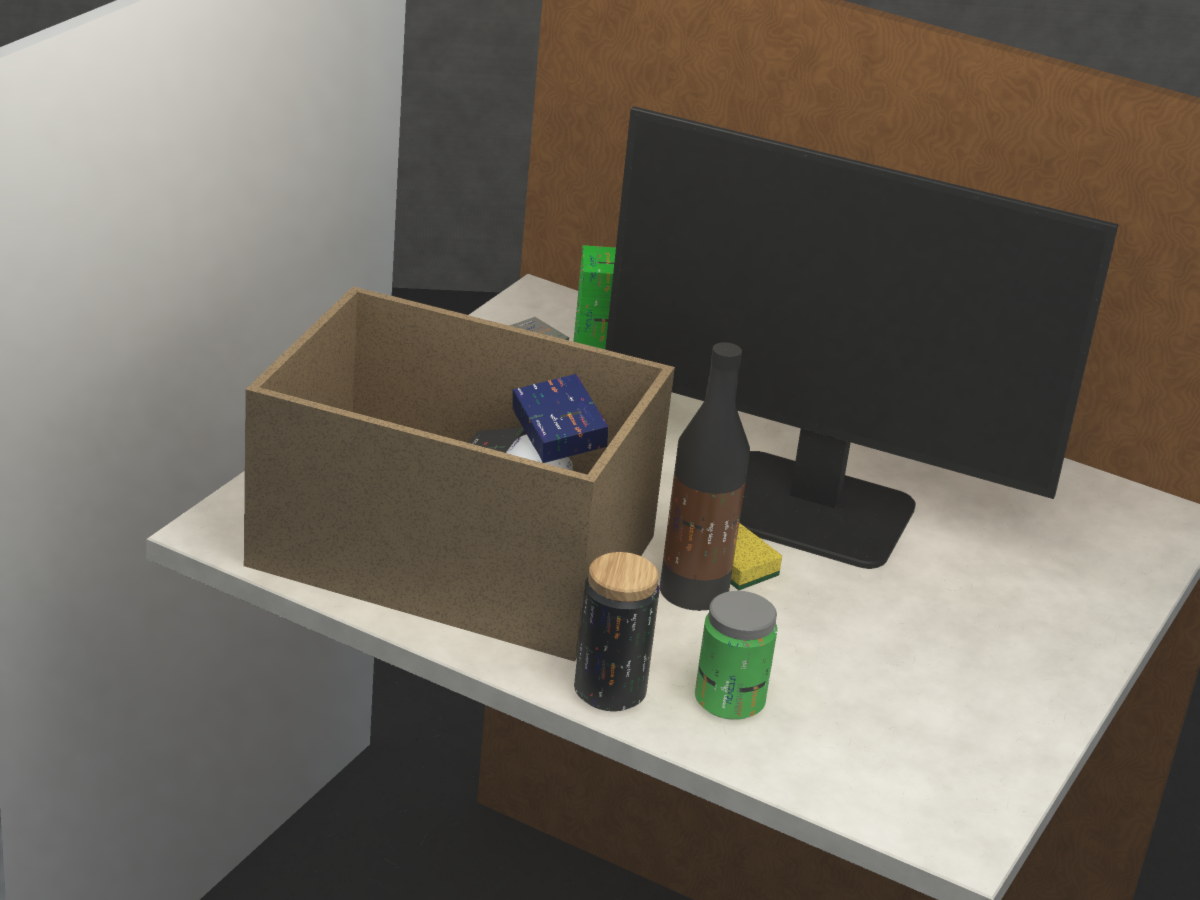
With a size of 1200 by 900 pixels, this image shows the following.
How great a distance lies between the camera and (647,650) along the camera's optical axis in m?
2.238

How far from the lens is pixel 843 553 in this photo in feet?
8.303

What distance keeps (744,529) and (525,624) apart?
1.050 feet

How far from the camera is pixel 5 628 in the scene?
8.756 feet

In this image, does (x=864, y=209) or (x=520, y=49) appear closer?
(x=864, y=209)

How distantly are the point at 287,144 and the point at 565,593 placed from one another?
0.861 metres

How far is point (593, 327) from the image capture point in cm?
267.6

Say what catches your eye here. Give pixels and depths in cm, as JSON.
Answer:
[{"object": "jar", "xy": [736, 655], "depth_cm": 222.2}]

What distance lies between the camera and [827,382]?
99.40 inches

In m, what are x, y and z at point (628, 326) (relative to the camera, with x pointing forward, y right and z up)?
(2.590, 0.033, 0.142)

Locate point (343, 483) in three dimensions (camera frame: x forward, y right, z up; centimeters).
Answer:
(232.2, -26.4, -3.5)

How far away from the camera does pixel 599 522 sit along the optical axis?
2.280 meters

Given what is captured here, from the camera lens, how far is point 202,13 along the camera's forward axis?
102.90 inches

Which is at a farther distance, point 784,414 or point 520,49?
point 520,49

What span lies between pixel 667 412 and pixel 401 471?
0.325 meters

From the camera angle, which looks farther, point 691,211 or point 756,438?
point 756,438

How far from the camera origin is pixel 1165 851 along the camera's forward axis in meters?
3.612

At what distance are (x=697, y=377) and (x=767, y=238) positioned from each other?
0.663 ft
